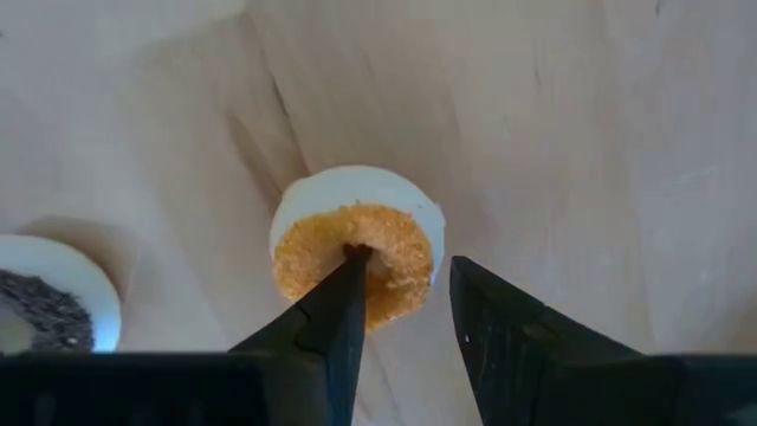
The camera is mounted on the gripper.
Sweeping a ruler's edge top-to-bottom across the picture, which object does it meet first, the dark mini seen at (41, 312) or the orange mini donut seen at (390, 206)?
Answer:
the orange mini donut
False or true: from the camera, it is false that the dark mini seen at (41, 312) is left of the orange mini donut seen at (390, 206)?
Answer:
false
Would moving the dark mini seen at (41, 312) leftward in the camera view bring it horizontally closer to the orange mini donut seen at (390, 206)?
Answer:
no
